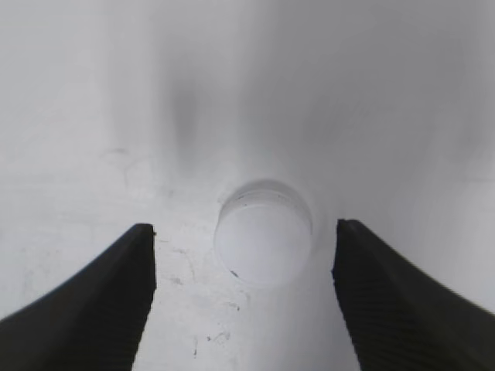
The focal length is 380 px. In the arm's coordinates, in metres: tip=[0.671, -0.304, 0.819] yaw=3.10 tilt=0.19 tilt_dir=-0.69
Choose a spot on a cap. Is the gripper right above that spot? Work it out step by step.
Cap: at (263, 230)
Going straight down, the gripper lands at: (256, 208)
Gap right in the picture ≈ 0.002 m
Gap up in the picture ≈ -0.009 m
Picture right, in the arm's axes = (cos(yaw), sin(yaw)) = (cos(3.10), sin(3.10)) = (-0.999, 0.042)
Picture up, in the arm's axes = (-sin(yaw), cos(yaw)) = (-0.042, -0.999)
Move = gap right × picture right + gap up × picture up = 0.002 × (-0.999, 0.042) + (-0.009) × (-0.042, -0.999) = (-0.002, 0.009) m
Target = tip + move = (0.671, -0.304) + (-0.002, 0.009) = (0.669, -0.295) m
Distance to move = √((-0.002)² + 0.009²) = 0.009 m
Lined up (within 0.02 m)? 0.009 < 0.02, so yes
